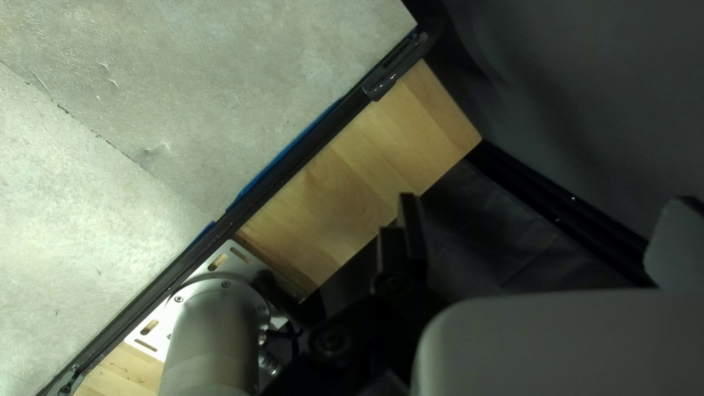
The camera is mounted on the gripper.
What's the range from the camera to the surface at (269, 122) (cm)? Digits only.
44.5
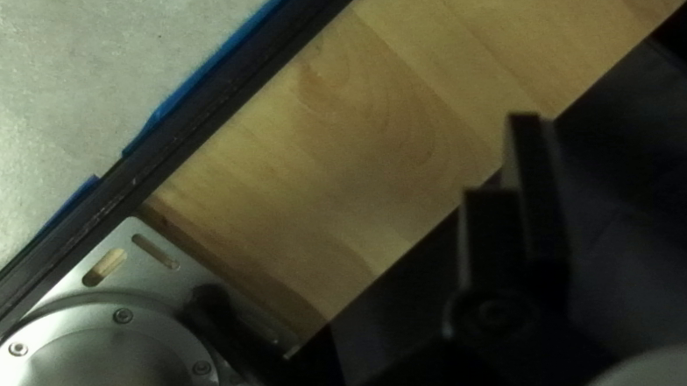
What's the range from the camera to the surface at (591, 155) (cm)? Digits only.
79.3
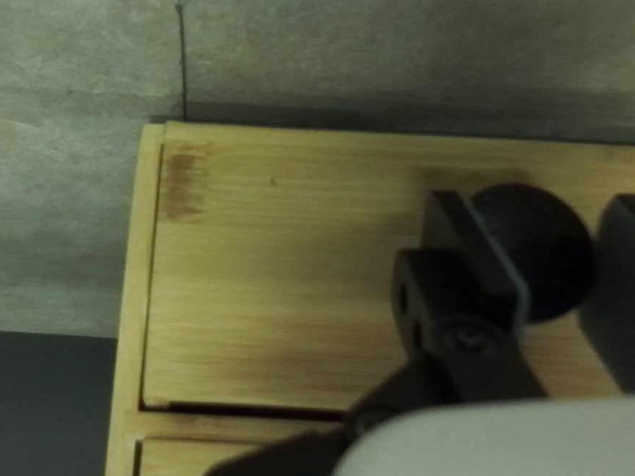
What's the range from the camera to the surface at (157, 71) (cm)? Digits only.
18.6
